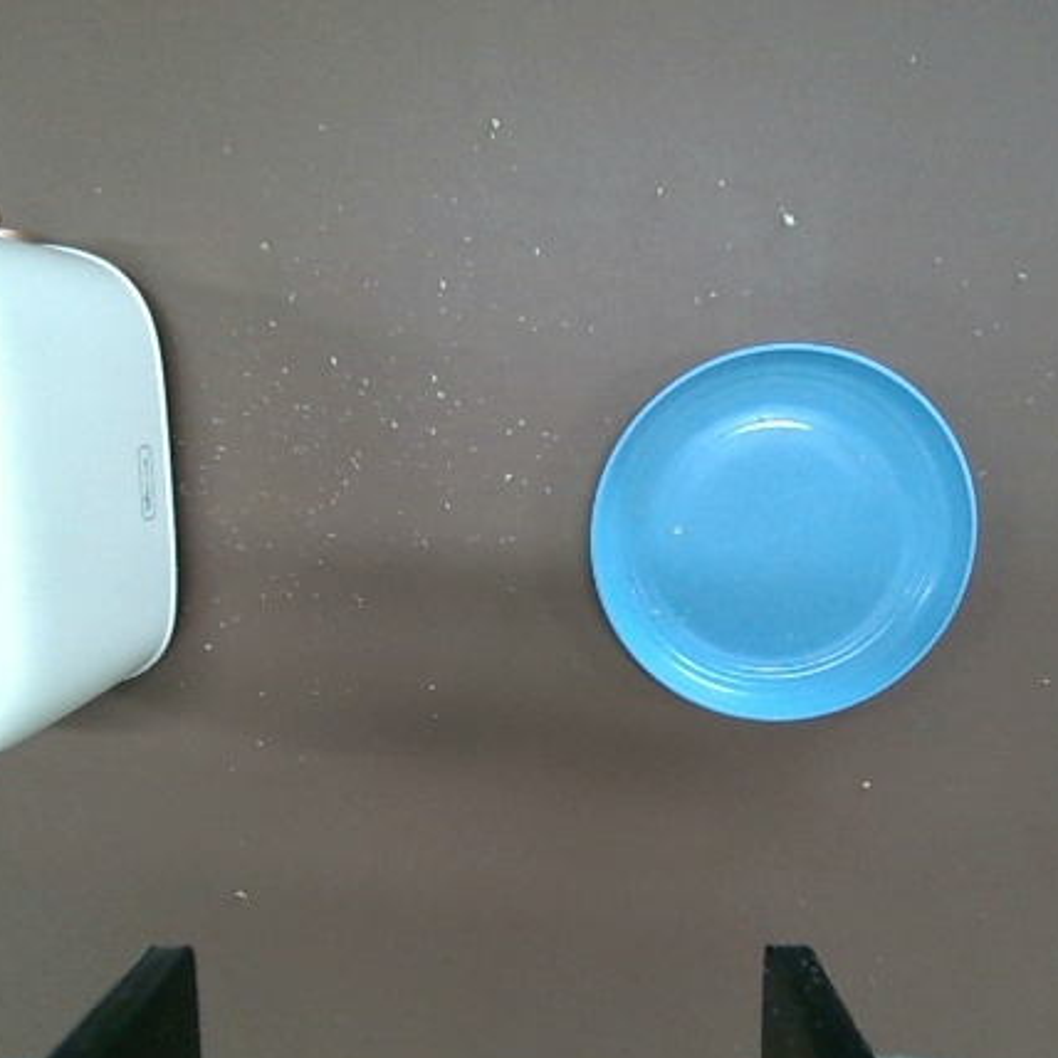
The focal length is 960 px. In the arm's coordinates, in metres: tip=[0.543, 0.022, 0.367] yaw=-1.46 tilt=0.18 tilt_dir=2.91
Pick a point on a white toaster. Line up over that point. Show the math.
White toaster: pixel (30, 468)
Going straight down, the gripper lands at: (565, 541)
Offset right in the image ≈ -0.210 m
Offset up in the image ≈ 0.061 m
Image right, in the arm's axes = (cos(yaw), sin(yaw)) = (cos(-1.46), sin(-1.46)) = (0.111, -0.994)
Image up, in the arm's axes = (-sin(yaw), cos(yaw)) = (0.994, 0.111)
Move = offset right * image right + offset up * image up = -0.210 * (0.111, -0.994) + 0.061 * (0.994, 0.111) = (0.037, 0.216) m
New position = tip + move = (0.543, 0.022) + (0.037, 0.216) = (0.580, 0.238) m
Distance to move = sqrt(0.037^2 + 0.216^2) = 0.219 m
Lined up to begin with (within 0.02 m)? 0.219 >= 0.02, so no
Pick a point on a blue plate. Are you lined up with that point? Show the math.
Blue plate: pixel (784, 532)
Going straight down, the gripper lands at: (565, 541)
Offset right in the image ≈ 0.117 m
Offset up in the image ≈ 0.004 m
Image right, in the arm's axes = (cos(yaw), sin(yaw)) = (cos(-1.46), sin(-1.46)) = (0.111, -0.994)
Image up, in the arm's axes = (-sin(yaw), cos(yaw)) = (0.994, 0.111)
Move = offset right * image right + offset up * image up = 0.117 * (0.111, -0.994) + 0.004 * (0.994, 0.111) = (0.017, -0.116) m
New position = tip + move = (0.543, 0.022) + (0.017, -0.116) = (0.560, -0.094) m
Distance to move = sqrt(0.017^2 + (-0.116)^2) = 0.117 m
Lined up (within 0.02 m)? 0.117 >= 0.02, so no
